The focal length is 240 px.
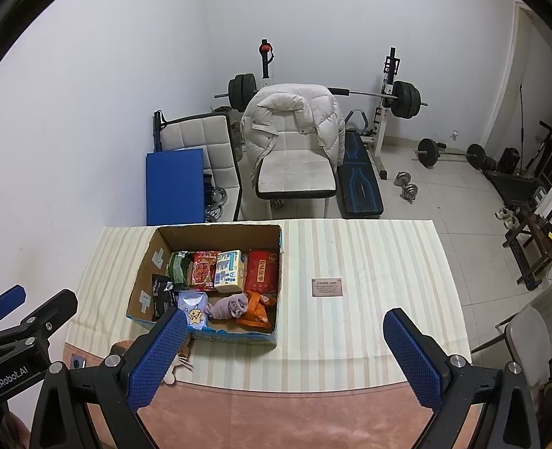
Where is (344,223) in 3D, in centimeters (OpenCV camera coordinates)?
(20.4, -0.5, 68.4)

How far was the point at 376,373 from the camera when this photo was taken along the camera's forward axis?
1.348 feet

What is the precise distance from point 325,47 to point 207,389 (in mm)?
2259

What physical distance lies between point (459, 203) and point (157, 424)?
2.35 metres

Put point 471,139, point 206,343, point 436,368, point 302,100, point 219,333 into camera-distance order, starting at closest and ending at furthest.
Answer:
point 436,368
point 219,333
point 206,343
point 302,100
point 471,139

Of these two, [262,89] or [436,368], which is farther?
[262,89]

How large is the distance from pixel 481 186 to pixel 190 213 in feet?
8.59

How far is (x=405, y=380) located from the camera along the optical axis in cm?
38.6

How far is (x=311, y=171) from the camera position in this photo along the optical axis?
4.350 ft

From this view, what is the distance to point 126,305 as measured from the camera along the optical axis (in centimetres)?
55.3

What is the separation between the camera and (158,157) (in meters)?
1.06

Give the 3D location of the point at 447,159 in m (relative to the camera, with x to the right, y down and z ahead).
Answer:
(1.849, -0.752, 2.007)

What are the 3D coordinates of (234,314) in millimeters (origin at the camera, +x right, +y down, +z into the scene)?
(-88, 186, 462)

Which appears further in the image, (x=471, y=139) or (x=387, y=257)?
(x=471, y=139)

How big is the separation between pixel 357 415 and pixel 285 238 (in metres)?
0.50

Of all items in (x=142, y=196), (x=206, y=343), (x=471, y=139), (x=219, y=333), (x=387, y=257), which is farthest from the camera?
(x=471, y=139)

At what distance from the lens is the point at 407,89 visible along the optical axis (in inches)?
54.46

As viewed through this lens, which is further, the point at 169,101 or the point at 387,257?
the point at 169,101

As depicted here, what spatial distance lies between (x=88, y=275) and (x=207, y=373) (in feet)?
1.85

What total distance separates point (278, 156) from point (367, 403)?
1.37 m

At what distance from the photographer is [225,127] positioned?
3.553 ft

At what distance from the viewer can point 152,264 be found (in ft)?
1.82

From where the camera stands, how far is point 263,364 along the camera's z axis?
0.45 metres
